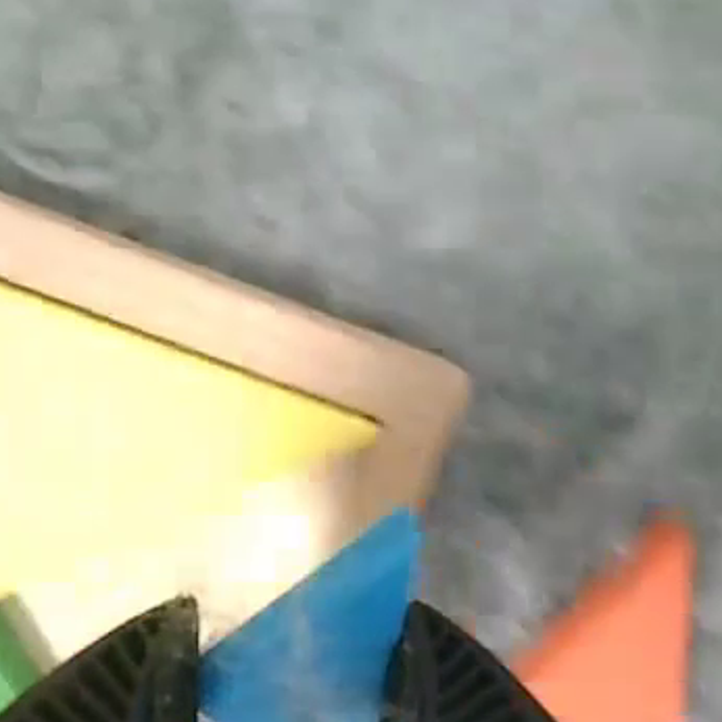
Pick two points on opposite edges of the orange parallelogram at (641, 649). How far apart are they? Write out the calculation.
True size ~ 2.4 cm
Edge pixels: (584, 590), (687, 697)
Apparent size = sqrt((687 - 584)**2 + (697 - 590)**2) = 149 px
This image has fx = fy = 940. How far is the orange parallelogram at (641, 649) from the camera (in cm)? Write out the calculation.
Distance from the camera = focal length * true size / apparent size = 940 * 2.4 / 149 = 15.1 cm
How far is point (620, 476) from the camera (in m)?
0.151
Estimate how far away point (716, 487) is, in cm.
15.1
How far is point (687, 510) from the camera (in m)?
0.153
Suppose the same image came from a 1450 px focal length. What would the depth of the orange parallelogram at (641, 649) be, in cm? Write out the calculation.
Distance from the camera = focal length * true size / apparent size = 1450 * 2.4 / 149 = 23.4 cm
